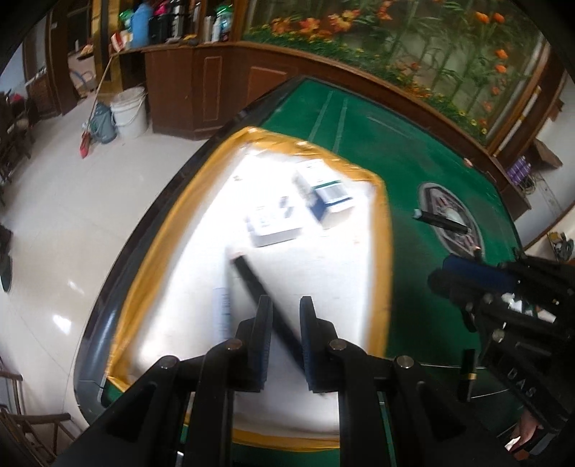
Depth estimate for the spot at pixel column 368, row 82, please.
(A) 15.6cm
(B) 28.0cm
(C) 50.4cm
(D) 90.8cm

D

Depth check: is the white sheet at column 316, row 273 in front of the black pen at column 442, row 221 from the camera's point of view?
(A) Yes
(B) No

A

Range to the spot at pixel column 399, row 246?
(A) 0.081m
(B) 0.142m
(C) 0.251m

C

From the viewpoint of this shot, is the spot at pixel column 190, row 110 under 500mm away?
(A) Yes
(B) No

B

